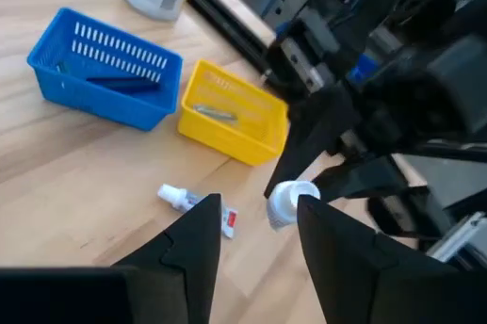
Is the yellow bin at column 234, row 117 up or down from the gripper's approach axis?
down
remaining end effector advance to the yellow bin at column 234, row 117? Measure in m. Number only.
0.378
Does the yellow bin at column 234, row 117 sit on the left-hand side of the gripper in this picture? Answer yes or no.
Yes
